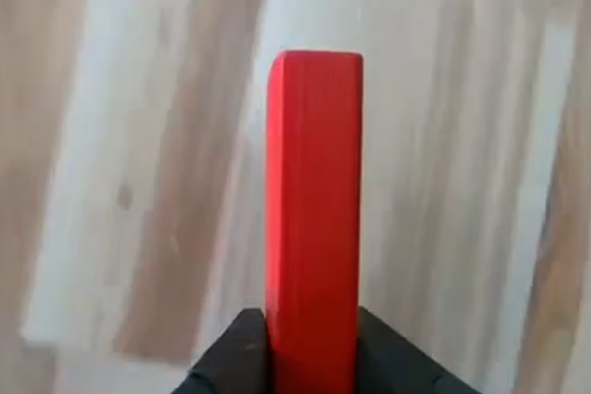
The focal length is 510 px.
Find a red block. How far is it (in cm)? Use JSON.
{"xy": [316, 258], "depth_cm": 8.2}
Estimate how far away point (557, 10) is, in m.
0.142
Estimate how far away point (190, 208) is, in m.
0.133
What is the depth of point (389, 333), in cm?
9.3
